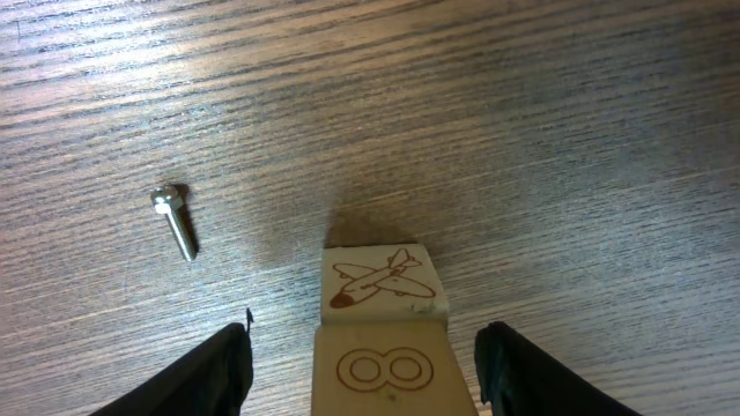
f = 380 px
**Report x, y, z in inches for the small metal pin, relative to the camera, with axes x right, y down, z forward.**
(-2.1, -0.1, 3.8)

